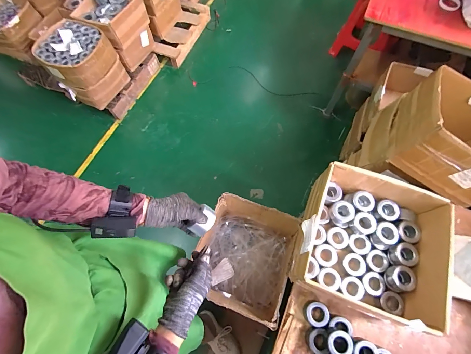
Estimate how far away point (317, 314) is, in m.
0.654
